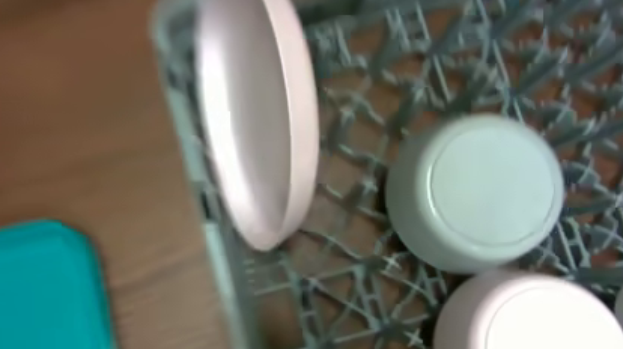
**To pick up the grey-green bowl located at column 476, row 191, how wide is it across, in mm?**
111 mm

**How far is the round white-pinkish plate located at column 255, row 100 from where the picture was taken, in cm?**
About 32.6 cm from the camera.

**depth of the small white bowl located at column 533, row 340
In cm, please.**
About 30.0 cm.

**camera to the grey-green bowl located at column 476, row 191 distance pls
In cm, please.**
That's 31.3 cm.

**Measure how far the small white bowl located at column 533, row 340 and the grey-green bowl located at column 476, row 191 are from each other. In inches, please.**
Around 3.9 in.

